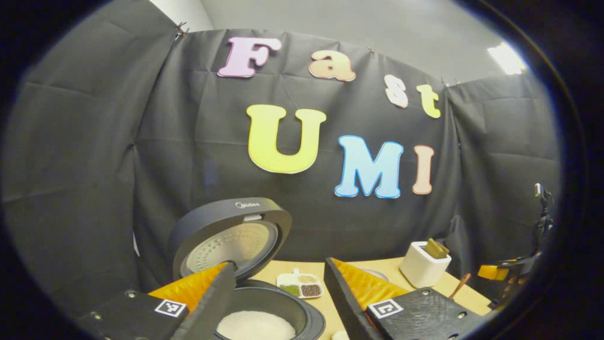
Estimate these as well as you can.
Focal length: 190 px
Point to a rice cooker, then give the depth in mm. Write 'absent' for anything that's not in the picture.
<261, 322>, 331 mm
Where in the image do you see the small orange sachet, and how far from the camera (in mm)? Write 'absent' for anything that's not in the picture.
absent
